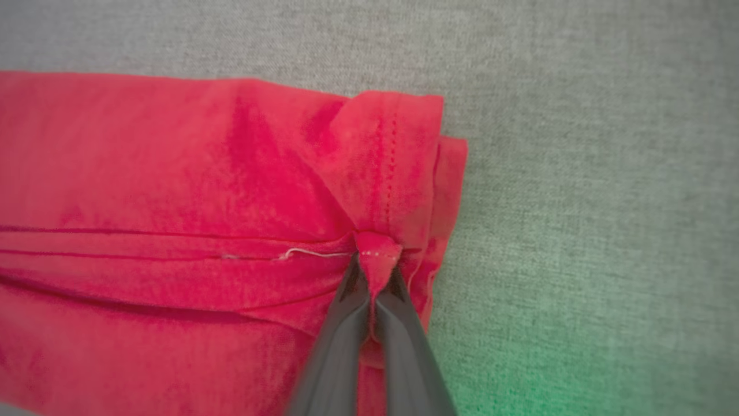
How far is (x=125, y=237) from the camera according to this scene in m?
0.099

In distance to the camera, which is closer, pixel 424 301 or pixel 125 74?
pixel 424 301

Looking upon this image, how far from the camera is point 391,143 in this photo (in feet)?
0.265

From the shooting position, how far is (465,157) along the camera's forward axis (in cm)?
8.7

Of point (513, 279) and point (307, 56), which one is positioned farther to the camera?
point (307, 56)

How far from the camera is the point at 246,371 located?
9.5 centimetres

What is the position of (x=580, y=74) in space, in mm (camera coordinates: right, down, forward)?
(68, -42, 90)

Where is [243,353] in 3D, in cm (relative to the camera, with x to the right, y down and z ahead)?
(-4.2, 5.0, 9.5)

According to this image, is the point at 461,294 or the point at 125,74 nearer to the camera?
the point at 461,294

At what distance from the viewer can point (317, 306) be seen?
0.093 metres

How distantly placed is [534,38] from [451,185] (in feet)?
0.195

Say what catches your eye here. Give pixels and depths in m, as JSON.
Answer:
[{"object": "garment", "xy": [174, 184], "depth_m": 0.097}]

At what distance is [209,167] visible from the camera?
0.315 ft

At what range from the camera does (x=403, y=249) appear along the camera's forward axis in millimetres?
85

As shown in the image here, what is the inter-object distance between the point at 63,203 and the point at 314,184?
0.098 metres

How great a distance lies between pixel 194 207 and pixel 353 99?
6.5 cm

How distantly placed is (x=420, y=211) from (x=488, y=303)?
0.113ft

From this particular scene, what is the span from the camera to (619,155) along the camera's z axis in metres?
0.084
